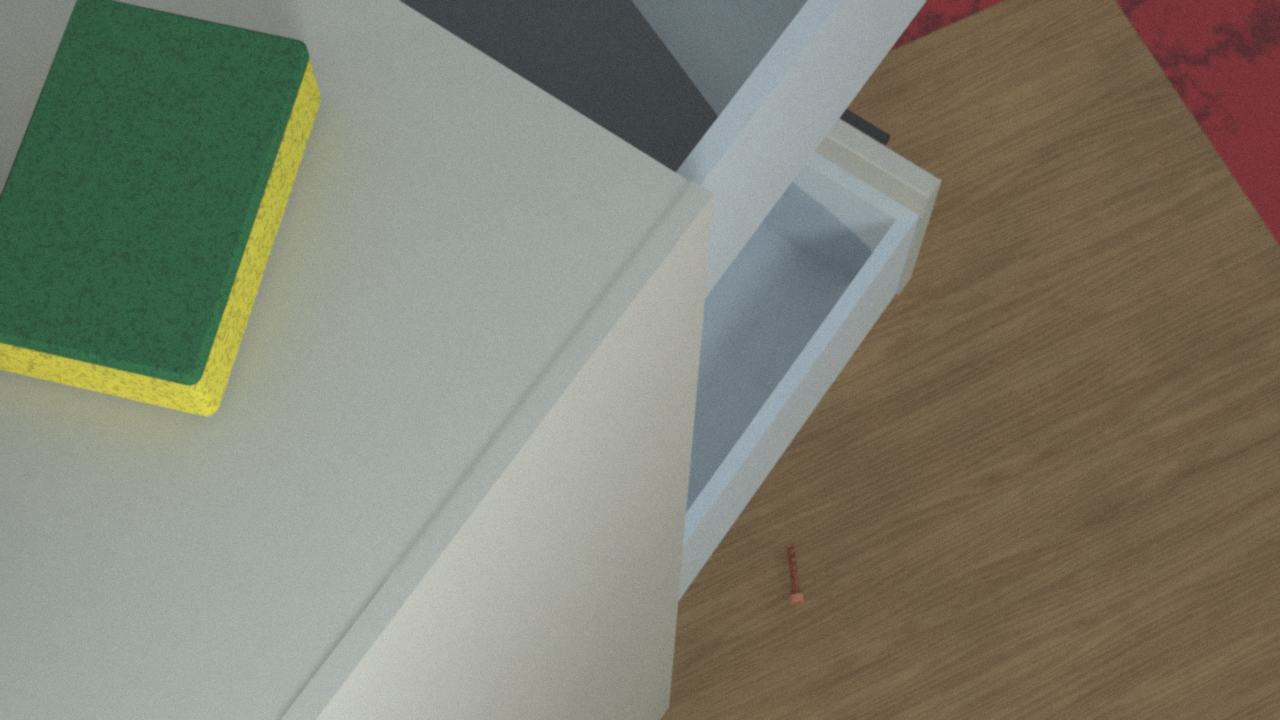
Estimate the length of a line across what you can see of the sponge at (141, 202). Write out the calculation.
Physical size ≈ 10.0 cm
Edges: (80, 387), (203, 20)
Apparent size = √((203 − 80)² + (387 − 20)²) = 387 px
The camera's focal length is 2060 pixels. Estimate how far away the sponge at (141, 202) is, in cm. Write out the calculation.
Depth = focal length × physical size ÷ apparent size = 2060 × 10.0 ÷ 387 = 53.2 cm
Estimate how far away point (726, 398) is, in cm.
107.5
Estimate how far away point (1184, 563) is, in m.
1.188
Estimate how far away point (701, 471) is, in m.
1.060
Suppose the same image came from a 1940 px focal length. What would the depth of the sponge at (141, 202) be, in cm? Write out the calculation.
Depth = focal length × physical size ÷ apparent size = 1940 × 10.0 ÷ 387 = 50.1 cm
